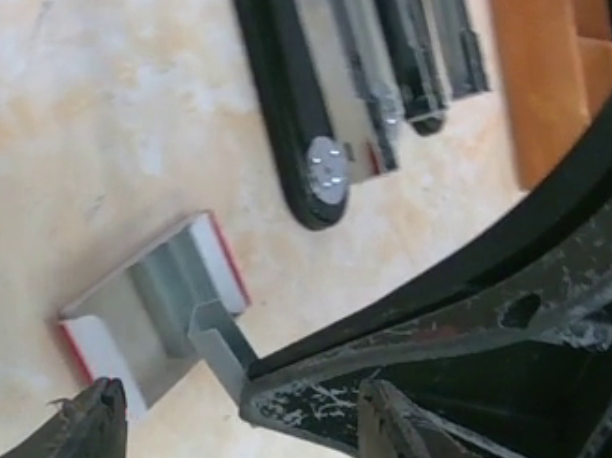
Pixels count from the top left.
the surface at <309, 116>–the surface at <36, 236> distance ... 14 cm
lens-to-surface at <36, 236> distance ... 23 cm
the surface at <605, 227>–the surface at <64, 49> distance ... 17 cm
